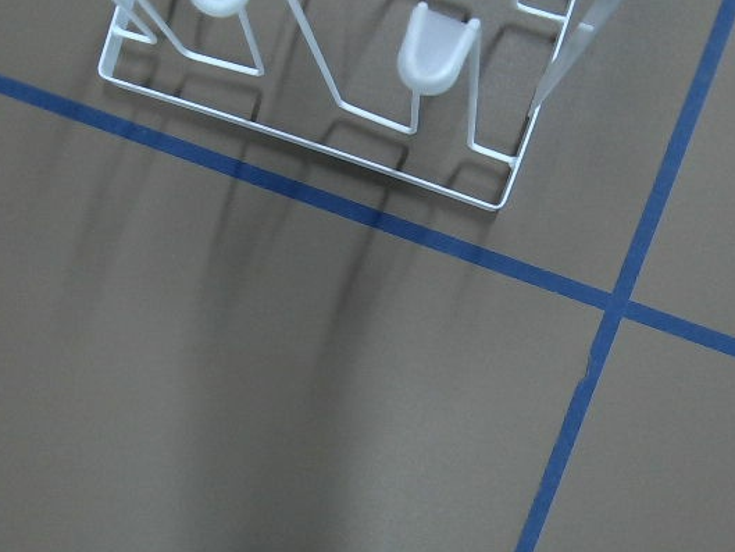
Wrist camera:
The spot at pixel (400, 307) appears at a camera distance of 0.351 metres.
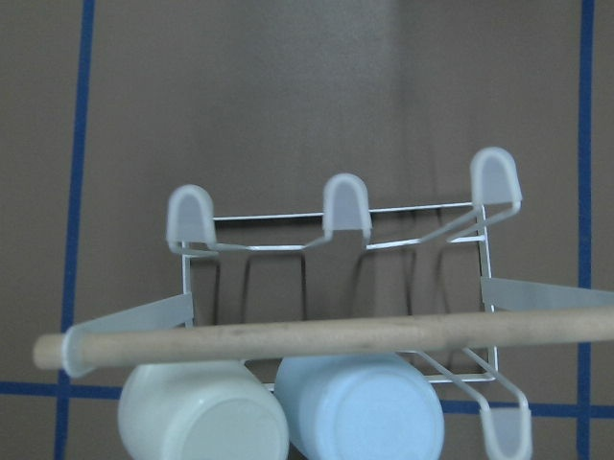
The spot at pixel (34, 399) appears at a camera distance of 0.345 metres.
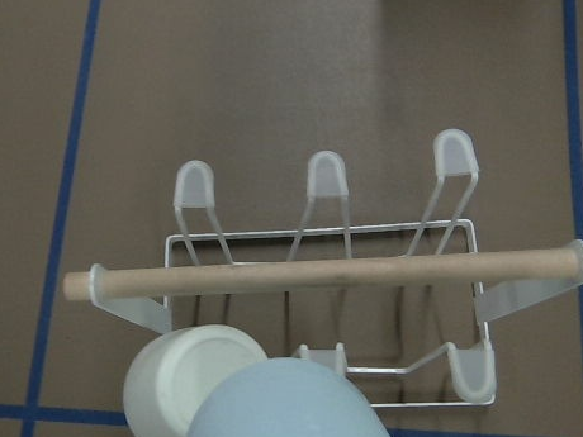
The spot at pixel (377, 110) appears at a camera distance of 0.477 metres.
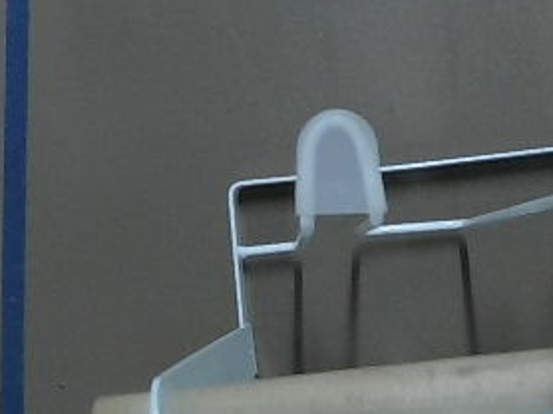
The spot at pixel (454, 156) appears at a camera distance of 0.366 metres.
